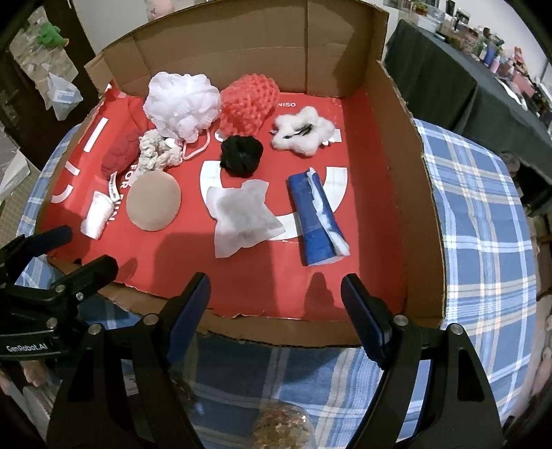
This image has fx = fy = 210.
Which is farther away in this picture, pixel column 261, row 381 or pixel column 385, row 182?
Pixel column 385, row 182.

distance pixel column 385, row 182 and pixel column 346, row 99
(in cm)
Around 14.5 cm.

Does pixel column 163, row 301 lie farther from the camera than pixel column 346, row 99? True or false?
False.

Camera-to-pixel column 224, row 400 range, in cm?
Around 11.5 cm.

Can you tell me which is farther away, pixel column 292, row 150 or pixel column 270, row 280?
Pixel column 292, row 150.

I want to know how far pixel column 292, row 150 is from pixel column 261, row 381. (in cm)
Around 20.3 cm.

